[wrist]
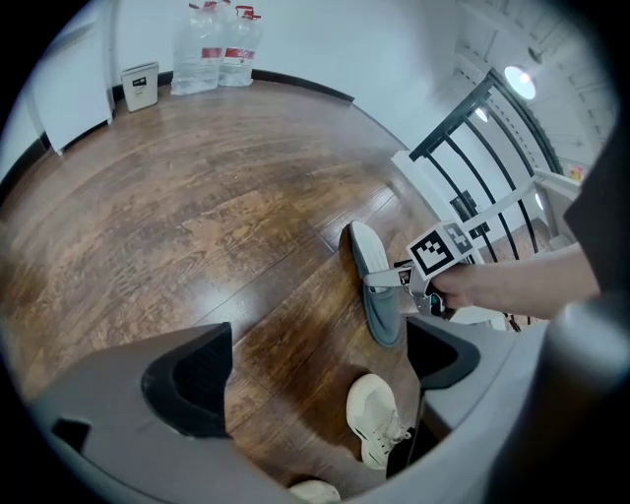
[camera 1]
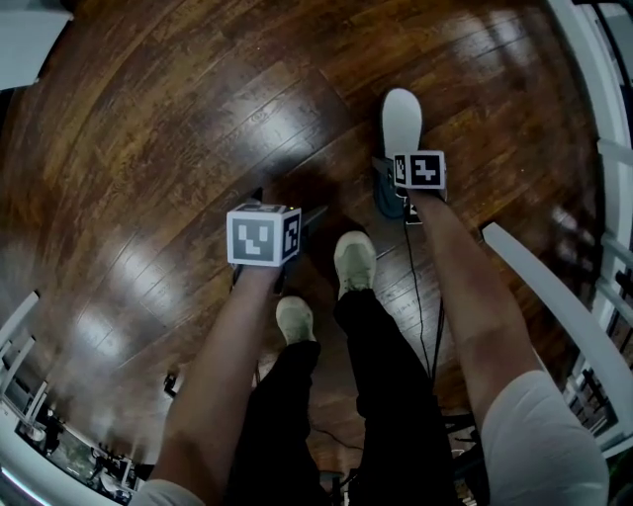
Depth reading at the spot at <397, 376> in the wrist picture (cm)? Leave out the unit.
29.2

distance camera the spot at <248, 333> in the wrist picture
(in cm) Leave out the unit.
21.5

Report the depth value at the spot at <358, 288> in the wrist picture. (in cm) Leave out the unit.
34.9

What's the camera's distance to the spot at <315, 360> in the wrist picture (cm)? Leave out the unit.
24.0

